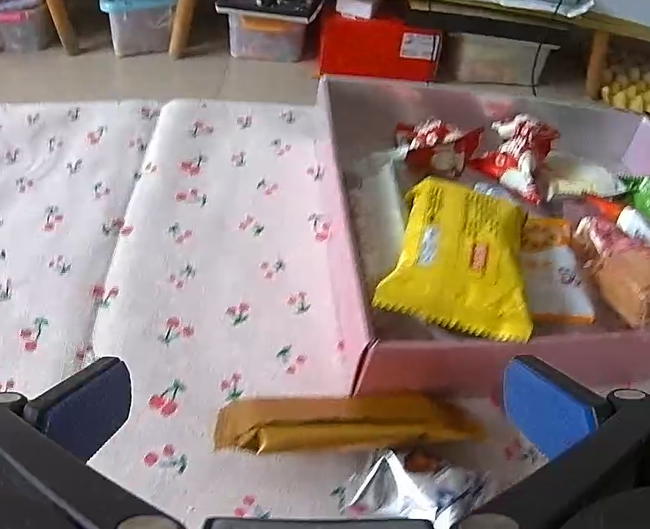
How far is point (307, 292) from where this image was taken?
235 mm

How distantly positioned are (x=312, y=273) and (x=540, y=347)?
0.325 feet

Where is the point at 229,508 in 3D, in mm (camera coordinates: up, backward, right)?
(-78, -171, -30)

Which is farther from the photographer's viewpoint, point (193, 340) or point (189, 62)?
point (189, 62)

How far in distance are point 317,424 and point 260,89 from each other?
745mm

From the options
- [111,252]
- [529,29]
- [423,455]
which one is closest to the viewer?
[423,455]

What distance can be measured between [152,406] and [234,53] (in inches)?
31.17

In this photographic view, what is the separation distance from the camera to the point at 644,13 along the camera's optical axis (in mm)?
768

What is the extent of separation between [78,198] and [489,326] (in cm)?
19.2

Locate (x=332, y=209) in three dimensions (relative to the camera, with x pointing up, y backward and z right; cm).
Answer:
(2.2, -23.2, 0.3)

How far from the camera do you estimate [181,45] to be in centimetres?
86.1

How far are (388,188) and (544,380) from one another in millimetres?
147

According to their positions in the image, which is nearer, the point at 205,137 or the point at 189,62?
the point at 205,137

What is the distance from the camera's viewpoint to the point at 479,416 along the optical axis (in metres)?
0.205

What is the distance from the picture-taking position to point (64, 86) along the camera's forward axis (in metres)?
0.808

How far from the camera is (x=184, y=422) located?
19.0cm

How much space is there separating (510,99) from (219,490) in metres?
0.245

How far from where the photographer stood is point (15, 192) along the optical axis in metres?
0.255

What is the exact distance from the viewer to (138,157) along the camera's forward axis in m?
0.280

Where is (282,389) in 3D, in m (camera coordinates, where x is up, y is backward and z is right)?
(-0.045, -0.204, -0.015)

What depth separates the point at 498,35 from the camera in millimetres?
812

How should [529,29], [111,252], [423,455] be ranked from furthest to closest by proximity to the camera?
[529,29] → [111,252] → [423,455]

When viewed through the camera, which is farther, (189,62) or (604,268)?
(189,62)
